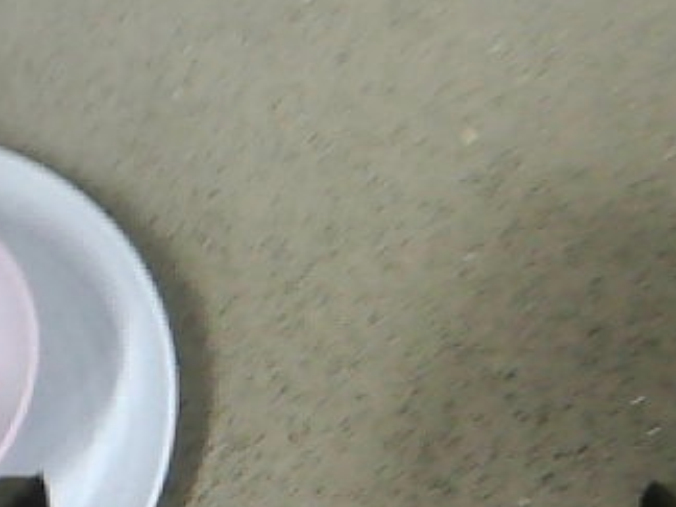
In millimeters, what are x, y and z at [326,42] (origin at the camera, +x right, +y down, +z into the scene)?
(-5, -96, 478)

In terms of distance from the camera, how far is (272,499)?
0.366 m

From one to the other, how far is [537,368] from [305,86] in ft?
0.535

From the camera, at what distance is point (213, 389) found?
0.386 metres

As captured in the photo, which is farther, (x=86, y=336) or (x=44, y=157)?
(x=44, y=157)

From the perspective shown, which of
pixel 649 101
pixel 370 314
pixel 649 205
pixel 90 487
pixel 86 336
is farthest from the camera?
pixel 649 101

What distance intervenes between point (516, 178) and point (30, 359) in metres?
0.223

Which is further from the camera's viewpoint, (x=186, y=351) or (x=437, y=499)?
(x=186, y=351)

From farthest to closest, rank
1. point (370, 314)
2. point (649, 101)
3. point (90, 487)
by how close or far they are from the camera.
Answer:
point (649, 101) → point (370, 314) → point (90, 487)

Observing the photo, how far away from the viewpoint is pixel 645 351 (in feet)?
1.341

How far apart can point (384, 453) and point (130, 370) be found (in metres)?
0.097

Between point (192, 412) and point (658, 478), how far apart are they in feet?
0.572

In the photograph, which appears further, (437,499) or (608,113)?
(608,113)

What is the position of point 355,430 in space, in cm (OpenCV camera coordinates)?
(0.7, 6.6, 38.2)

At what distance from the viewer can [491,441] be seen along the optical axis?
384 mm

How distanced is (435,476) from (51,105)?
22.7 cm

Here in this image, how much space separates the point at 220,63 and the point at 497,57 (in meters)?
0.127

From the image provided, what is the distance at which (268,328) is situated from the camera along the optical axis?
0.401 metres

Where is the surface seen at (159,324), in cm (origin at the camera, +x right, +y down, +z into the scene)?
(-6.2, 2.5, 36.3)

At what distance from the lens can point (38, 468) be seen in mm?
358

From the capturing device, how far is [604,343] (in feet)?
1.341

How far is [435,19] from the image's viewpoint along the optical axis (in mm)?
490

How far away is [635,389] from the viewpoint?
15.74 inches
